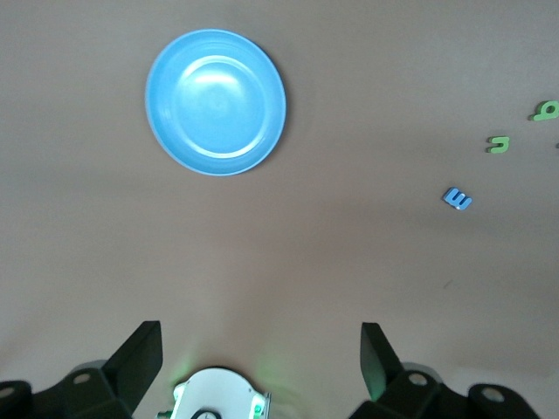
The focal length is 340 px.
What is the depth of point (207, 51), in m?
0.468
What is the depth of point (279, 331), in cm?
63.7
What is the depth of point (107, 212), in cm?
57.7
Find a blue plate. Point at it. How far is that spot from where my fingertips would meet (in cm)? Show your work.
Where the fingertips would meet: pixel (261, 341), depth: about 16.4 cm
Blue plate: pixel (215, 101), depth: about 49.4 cm
Ahead = object depth - fingertip depth = 49.4 - 16.4 = 33.0 cm
Right of the fingertips: about -8.8 cm
Down from the fingertips: about -22.5 cm
Straight-line distance = sqrt(ahead^2 + right^2 + down^2) = sqrt(33.0^2 + (-8.8)^2 + (-22.5)^2) = 40.9 cm
